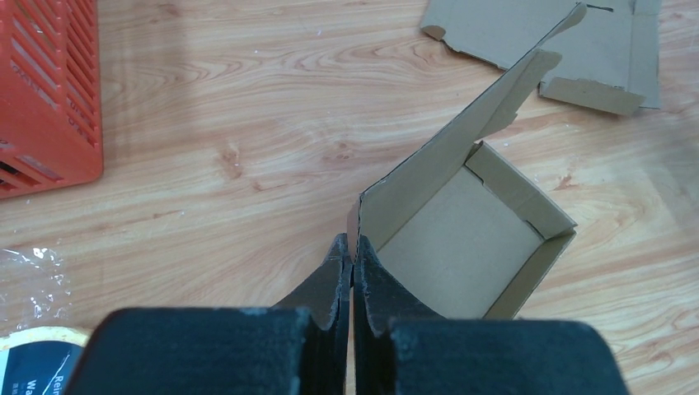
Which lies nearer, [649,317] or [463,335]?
[463,335]

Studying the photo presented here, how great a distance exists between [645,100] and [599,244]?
13.1 centimetres

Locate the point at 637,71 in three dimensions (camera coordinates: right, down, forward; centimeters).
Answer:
(27.8, -12.9, 34.8)

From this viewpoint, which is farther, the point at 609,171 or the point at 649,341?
the point at 609,171

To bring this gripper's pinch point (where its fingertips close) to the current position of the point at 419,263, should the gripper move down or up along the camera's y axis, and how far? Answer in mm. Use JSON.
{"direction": "down", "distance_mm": 24}

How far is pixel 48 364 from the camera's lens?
0.188 meters

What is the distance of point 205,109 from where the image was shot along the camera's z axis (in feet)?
0.993

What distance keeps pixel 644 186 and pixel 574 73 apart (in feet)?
0.413

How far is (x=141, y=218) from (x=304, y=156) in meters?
0.131

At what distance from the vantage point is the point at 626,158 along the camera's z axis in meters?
0.323

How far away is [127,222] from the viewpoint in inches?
10.23

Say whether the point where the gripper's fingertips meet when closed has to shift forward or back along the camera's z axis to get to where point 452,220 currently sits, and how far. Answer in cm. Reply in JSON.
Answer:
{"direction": "forward", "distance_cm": 9.7}

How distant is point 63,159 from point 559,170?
0.378 m

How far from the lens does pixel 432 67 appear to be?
0.343 meters

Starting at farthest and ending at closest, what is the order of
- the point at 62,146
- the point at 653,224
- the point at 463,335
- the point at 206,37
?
the point at 206,37 → the point at 653,224 → the point at 62,146 → the point at 463,335

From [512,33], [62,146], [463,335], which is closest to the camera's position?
[463,335]

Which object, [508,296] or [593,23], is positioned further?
[593,23]

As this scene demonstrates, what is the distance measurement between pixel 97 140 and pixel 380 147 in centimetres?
21.6

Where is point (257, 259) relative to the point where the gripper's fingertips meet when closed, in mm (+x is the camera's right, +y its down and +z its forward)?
(-70, 25, 109)

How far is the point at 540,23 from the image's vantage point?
37.5cm

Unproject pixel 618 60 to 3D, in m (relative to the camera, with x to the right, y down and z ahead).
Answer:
(0.266, -0.143, 0.357)

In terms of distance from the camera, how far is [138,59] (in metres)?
0.315

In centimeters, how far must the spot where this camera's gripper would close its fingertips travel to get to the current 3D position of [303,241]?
12.4

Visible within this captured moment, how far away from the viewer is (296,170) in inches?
11.35

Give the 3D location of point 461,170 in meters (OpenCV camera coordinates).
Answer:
(0.076, -0.022, 0.258)

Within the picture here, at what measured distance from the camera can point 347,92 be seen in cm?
32.3

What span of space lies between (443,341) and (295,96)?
1.014ft
